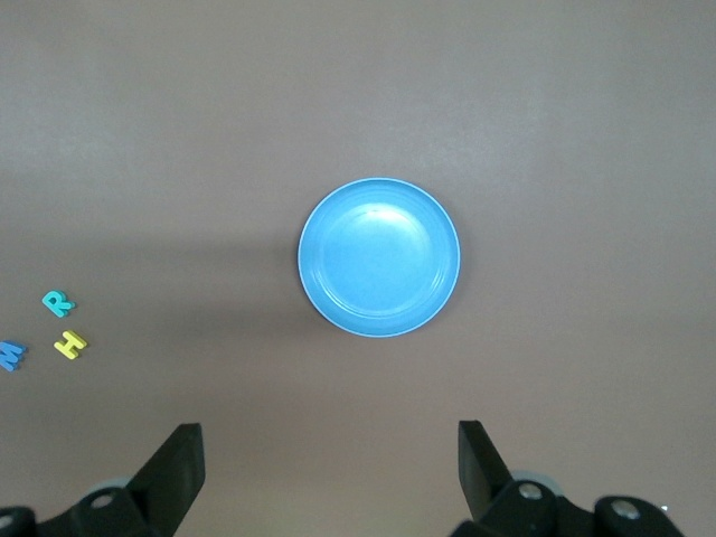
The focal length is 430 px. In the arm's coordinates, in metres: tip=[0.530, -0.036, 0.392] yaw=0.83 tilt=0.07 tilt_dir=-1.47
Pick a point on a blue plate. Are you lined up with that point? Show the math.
Blue plate: at (380, 256)
Spot straight below the gripper: (363, 264)
Gap right in the picture ≈ 0.022 m
Gap up in the picture ≈ 0.010 m
Picture right, in the arm's axes = (cos(yaw), sin(yaw)) = (cos(0.83), sin(0.83)) = (0.675, 0.738)
Picture up, in the arm's axes = (-sin(yaw), cos(yaw)) = (-0.738, 0.675)
Move = gap right × picture right + gap up × picture up = 0.022 × (0.675, 0.738) + 0.010 × (-0.738, 0.675) = (0.007, 0.023) m
Goal = tip + move = (0.530, -0.036) + (0.007, 0.023) = (0.537, -0.013) m
Length of the move = √(0.007² + 0.023²) = 0.024 m
Lined up (within 0.02 m)? 0.024 ≥ 0.02, so no
